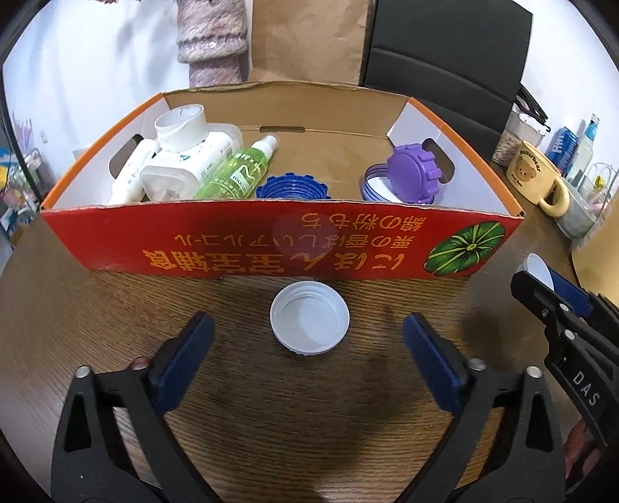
1. Give the depth of the white wipes pack at pixel (x=186, y=166) relative to the camera. (in centimetres) Round it. Tell me briefly.
The camera is 15 cm from the white wipes pack at pixel (x=186, y=166).
2. What is the depth value of the wooden counter at pixel (x=271, y=418) (centimetres)? Round it. Tell me briefly.
10 cm, roughly.
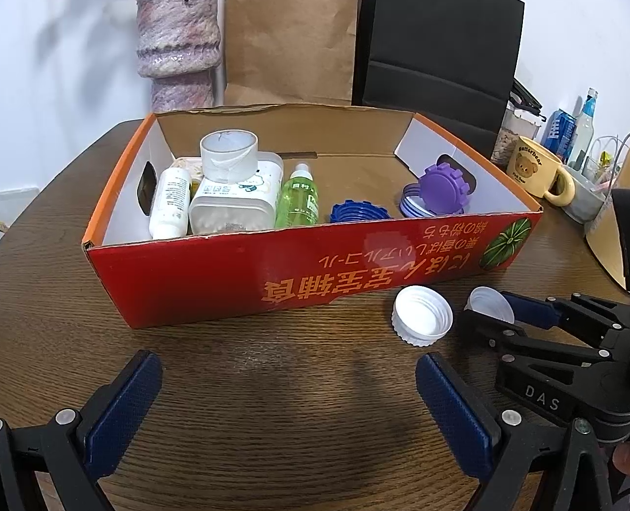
3. Give the depth of the brown paper bag at pixel (x=290, y=38) relative to the camera. (in centimetres) Round it. Tell me briefly.
The camera is 36 cm from the brown paper bag at pixel (x=290, y=38).
4. What is the depth value of the pink vase at pixel (x=178, y=43) (centimetres)? Round it. Tell me briefly.
30 cm, roughly.
